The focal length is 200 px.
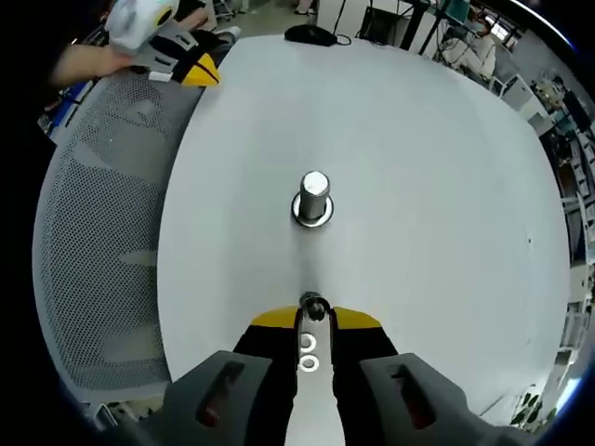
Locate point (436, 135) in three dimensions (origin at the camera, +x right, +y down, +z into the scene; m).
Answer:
(0.186, -0.127, 0.223)

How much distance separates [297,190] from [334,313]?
0.124 metres

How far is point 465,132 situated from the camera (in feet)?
0.767

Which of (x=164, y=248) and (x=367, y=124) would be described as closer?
(x=164, y=248)

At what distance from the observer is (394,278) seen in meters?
0.171

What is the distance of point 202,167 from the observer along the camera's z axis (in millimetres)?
194

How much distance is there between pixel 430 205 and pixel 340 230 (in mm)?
112

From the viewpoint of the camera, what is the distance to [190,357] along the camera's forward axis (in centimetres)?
13.9

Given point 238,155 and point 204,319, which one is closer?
point 204,319

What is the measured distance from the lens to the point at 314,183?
120mm

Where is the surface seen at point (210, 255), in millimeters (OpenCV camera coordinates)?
(-95, 32, 170)

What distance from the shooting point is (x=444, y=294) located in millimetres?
167

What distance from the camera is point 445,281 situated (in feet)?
0.561

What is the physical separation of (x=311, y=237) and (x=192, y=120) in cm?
23.3

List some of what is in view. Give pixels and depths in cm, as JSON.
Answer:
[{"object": "thin upright stud", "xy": [315, 193], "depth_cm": 11.9}]

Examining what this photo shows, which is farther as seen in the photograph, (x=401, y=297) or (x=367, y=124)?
(x=367, y=124)

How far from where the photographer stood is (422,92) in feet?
0.823

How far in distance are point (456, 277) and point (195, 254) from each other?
281 millimetres
